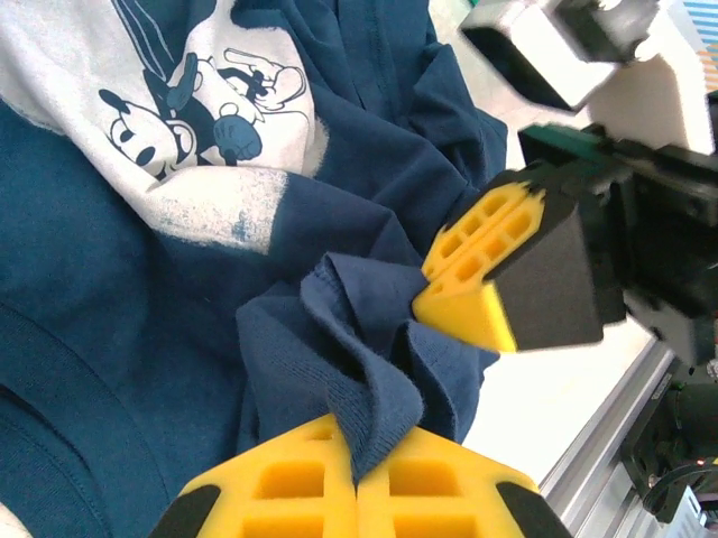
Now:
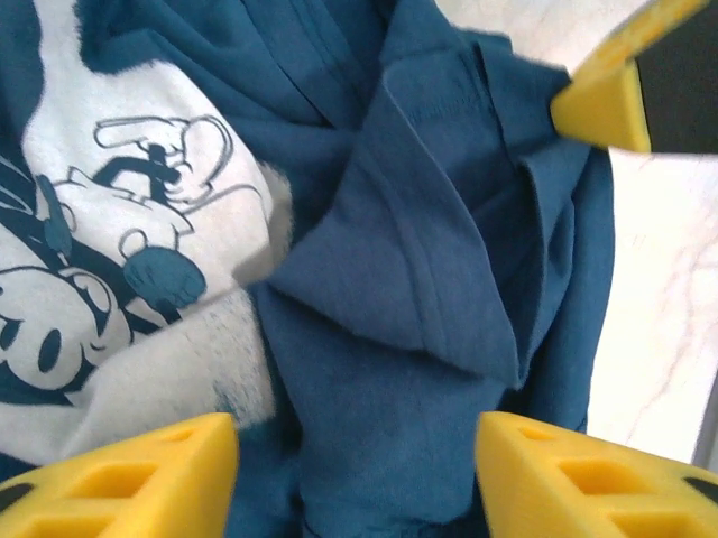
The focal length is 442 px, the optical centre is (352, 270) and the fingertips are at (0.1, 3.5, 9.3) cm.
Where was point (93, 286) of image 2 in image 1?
[185, 135]
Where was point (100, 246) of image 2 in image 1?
[208, 103]
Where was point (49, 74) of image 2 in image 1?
[216, 8]
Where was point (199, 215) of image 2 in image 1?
[270, 117]
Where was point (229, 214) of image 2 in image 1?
[288, 125]
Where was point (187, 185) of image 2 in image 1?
[269, 100]
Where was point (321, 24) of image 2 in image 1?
[383, 60]
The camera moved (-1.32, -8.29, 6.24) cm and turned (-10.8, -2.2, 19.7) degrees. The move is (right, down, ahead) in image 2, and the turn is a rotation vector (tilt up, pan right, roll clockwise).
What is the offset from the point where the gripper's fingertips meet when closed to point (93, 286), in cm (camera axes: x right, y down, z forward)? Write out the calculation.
Same point in image 1: (185, 135)
Lens distortion: small
With the camera's turn undone = (185, 135) rotated by (10.8, 2.2, -19.7) degrees = (142, 109)
Disparity in y = 109 − 286 = -177 px
Pixels from centre = 109 − 270 = -161 px
Depth = (focal length × move down − pixels from centre × move ahead) / disparity = (442 × (-8.29) − (-161) × 6.24) / (-177) = (-3664.18 − (-1004.64)) / (-177) = -2659.54 / (-177) = 15.0 cm
Right of the camera = (x − centre x) × depth / focal length = (93 − 352) × 15.0 / 442 = -8.8 cm
Down from the camera = (y − centre y) × depth / focal length = (286 − 270) × 15.0 / 442 = 0.5 cm
From the fingertips = (right, down, depth) − fingertips = (-8.8, 0.5, 15.0) − (0.1, 3.5, 9.3) = (-8.9, -3.0, 5.7) cm
Between the fingers? no
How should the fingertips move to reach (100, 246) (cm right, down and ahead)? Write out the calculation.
Same point in image 1: (208, 103)
Lens distortion: small
With the camera's turn undone = (208, 103) rotated by (10.8, 2.2, -19.7) degrees = (150, 67)
Disparity in y = 67 − 246 = -179 px
Pixels from centre = 67 − 270 = -203 px
Depth = (focal length × move down − pixels from centre × move ahead) / disparity = (442 × (-8.29) − (-203) × 6.24) / (-179) = (-3664.18 − (-1266.72)) / (-179) = -2397.46 / (-179) = 13.4 cm
Right of the camera = (x − centre x) × depth / focal length = (100 − 352) × 13.4 / 442 = -7.6 cm
Down from the camera = (y − centre y) × depth / focal length = (246 − 270) × 13.4 / 442 = -0.7 cm
From the fingertips = (right, down, depth) − fingertips = (-7.6, -0.7, 13.4) − (0.1, 3.5, 9.3) = (-7.7, -4.2, 4.1) cm
Between the fingers? no
